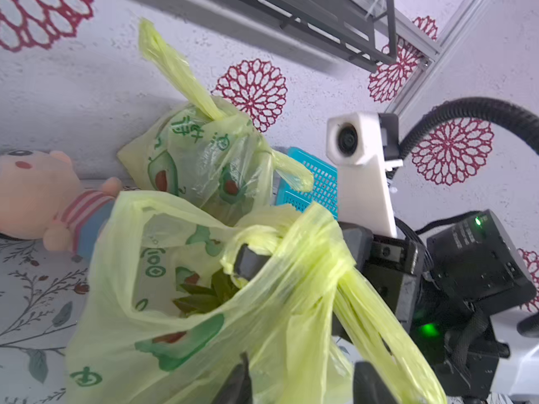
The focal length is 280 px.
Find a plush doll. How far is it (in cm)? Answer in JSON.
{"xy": [25, 198], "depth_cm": 30.4}
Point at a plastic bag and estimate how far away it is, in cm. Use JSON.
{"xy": [202, 156], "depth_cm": 32.6}
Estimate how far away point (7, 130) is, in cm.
34.9
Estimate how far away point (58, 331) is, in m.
0.32
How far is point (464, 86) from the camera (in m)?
0.70
